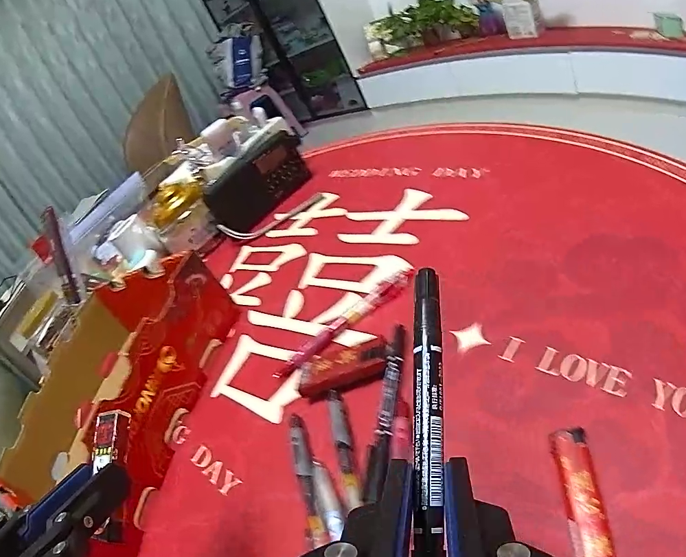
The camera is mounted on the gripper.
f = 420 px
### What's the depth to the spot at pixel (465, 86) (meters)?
Around 1.692 meters.

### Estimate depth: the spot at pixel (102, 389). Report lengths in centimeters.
Around 49.2 centimeters.

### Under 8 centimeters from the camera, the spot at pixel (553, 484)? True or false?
False.

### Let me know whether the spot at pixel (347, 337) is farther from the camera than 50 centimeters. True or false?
False.

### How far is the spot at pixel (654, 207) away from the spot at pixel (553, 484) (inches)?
Around 10.1 inches.

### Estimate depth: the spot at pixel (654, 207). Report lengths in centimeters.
Around 28.7 centimeters.

